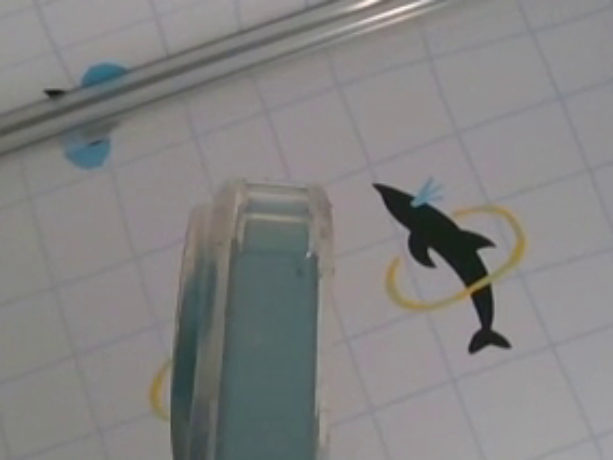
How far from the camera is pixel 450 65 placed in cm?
84.4

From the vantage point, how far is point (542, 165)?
0.82 meters

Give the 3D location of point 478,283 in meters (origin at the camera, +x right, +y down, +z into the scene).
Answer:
(0.155, 0.050, 0.794)

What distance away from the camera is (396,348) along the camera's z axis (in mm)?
778

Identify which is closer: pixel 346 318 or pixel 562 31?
pixel 346 318

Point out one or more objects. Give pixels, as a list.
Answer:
- clear phone case (193, 441)

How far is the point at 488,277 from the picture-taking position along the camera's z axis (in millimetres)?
796

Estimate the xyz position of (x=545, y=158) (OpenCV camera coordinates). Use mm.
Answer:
(222, -66, 824)

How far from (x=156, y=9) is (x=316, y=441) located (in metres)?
0.70

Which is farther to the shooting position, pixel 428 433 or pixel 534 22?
pixel 534 22

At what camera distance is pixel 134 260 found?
793mm

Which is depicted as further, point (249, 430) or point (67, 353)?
point (67, 353)

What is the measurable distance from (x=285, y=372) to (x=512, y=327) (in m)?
0.74

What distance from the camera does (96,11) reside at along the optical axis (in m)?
0.70

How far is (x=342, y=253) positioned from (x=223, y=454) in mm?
726

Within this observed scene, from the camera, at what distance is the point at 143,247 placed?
31.36 inches

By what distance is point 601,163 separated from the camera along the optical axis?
2.701 ft
